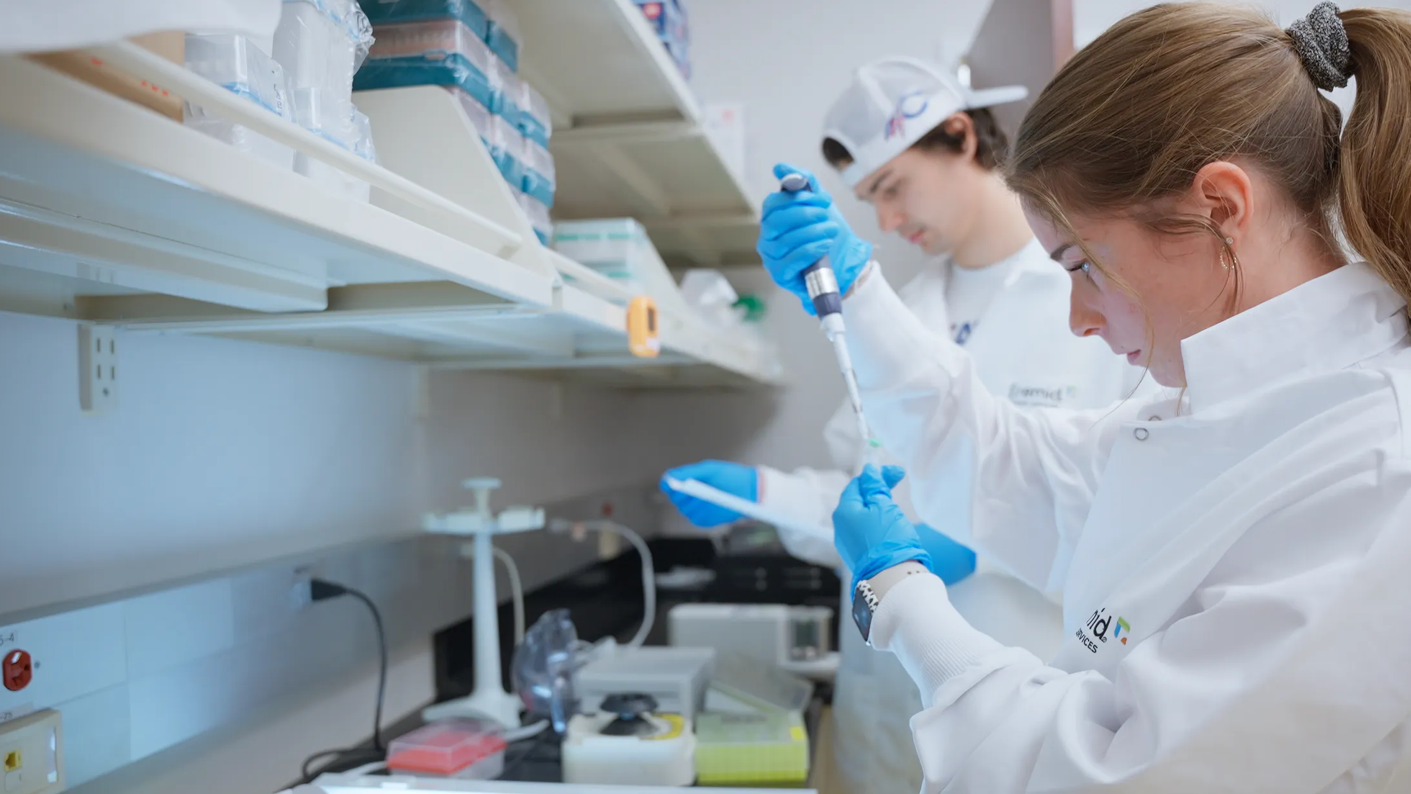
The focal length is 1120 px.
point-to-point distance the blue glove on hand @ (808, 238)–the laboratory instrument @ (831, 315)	8.0 centimeters
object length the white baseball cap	26.8 centimeters
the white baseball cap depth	143.7 centimeters
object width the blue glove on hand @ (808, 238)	8.7 centimeters
